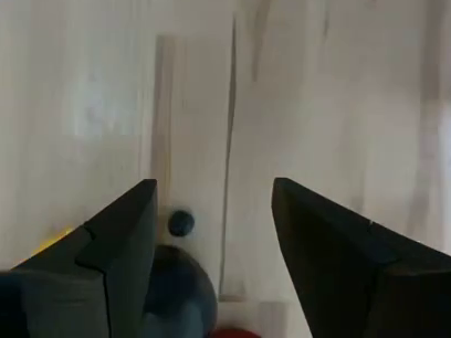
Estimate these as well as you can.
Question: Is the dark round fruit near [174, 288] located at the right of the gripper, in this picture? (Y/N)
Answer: N

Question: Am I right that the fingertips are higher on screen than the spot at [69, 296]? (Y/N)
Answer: Y

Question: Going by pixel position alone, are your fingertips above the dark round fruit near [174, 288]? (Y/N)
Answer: Y

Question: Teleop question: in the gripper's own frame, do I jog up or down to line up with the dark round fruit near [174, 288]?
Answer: down

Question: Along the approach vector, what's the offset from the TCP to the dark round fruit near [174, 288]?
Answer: 1.6 inches

